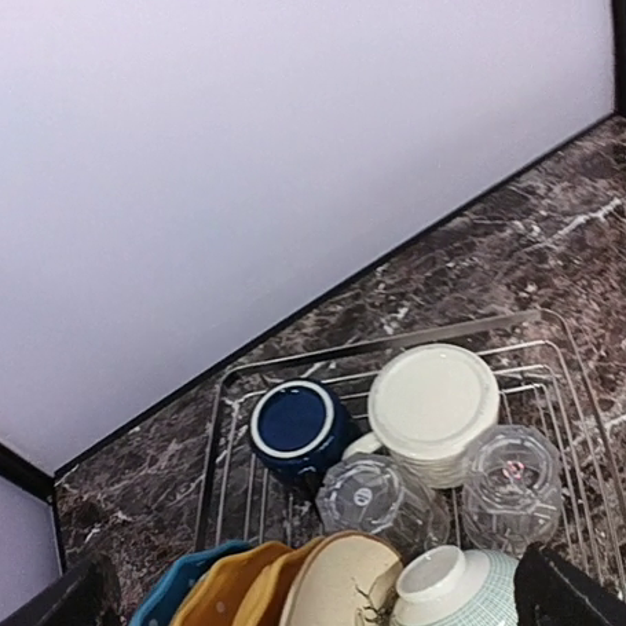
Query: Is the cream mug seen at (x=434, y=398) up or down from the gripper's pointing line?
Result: down
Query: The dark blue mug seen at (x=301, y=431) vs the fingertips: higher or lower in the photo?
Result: higher
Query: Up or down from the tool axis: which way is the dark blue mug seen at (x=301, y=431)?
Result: down
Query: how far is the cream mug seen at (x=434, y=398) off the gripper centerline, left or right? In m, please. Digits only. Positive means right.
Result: +0.091
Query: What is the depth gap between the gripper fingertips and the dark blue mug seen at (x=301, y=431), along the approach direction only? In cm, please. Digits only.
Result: 23.9
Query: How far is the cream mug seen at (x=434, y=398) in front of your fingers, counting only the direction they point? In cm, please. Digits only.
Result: 23.2
